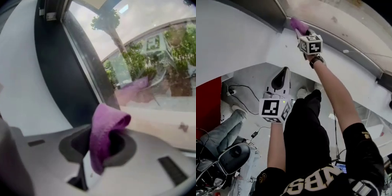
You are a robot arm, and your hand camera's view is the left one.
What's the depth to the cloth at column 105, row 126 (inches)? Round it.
3

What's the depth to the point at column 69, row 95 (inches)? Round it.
6

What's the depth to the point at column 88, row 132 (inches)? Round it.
3

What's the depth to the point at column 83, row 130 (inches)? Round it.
3

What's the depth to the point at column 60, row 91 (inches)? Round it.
6

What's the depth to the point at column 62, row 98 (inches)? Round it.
6

